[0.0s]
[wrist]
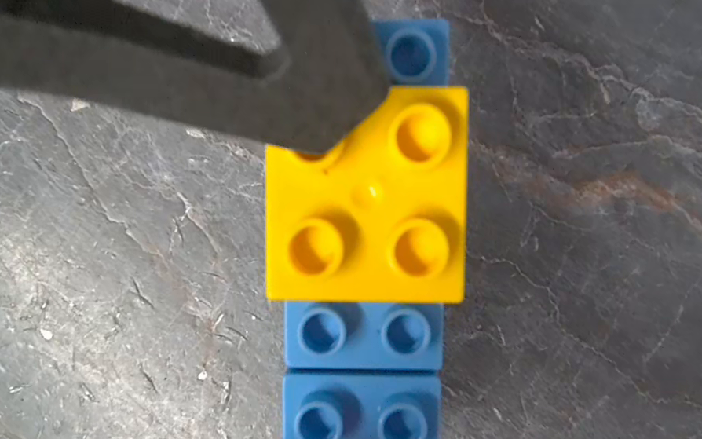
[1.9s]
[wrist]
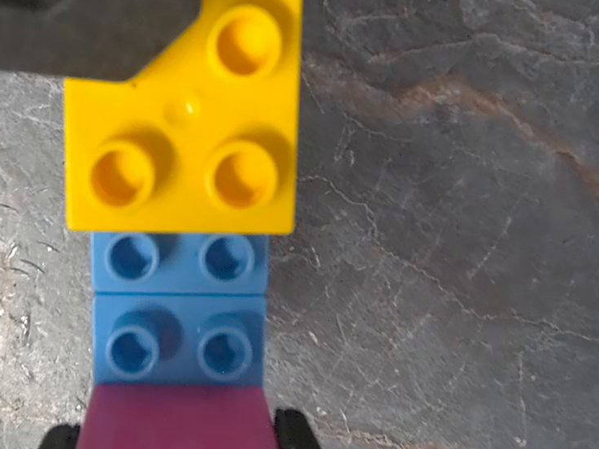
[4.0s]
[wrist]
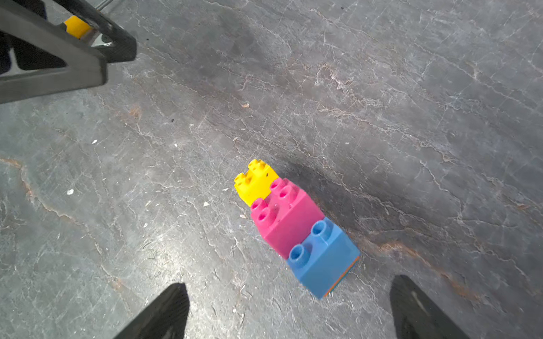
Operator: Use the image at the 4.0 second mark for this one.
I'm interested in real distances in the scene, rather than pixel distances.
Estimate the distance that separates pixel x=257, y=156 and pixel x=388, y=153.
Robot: ~0.133 metres
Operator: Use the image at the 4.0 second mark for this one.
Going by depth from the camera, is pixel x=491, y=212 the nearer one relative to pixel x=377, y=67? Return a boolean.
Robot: true
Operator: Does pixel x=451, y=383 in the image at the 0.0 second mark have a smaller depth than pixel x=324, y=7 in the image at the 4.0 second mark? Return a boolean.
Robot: true
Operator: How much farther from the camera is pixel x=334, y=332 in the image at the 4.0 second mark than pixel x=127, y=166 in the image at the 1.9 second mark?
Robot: 0.123 metres
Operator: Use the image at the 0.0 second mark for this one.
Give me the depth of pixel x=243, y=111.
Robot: ~0.071 metres
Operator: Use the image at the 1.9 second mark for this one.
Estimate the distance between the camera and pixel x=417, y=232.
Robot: ~0.188 metres
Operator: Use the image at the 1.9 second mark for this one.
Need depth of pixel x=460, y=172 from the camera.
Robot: ~0.187 metres
